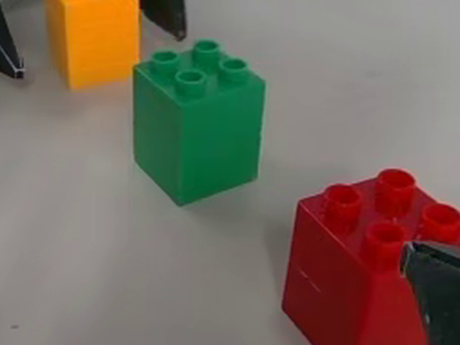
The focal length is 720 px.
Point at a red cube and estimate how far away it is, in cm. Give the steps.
Location: (350, 302)
Endpoints: (301, 330), (448, 207)
Size in pixels = √((448 - 301)² + (330 - 207)²) = 192 px
Real size ≈ 4.9 cm
Distance = focal length · real size / size in pixels = 720 · 4.9 / 192 = 18.4 cm
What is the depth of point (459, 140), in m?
0.27
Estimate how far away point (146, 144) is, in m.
0.25
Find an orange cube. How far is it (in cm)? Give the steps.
Location: (91, 8)
Endpoints: (47, 30), (139, 17)
Size in pixels = √((139 - 47)² + (30 - 17)²) = 93 px
Real size ≈ 3.9 cm
Distance = focal length · real size / size in pixels = 720 · 3.9 / 93 = 30.2 cm
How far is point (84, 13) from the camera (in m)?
0.29
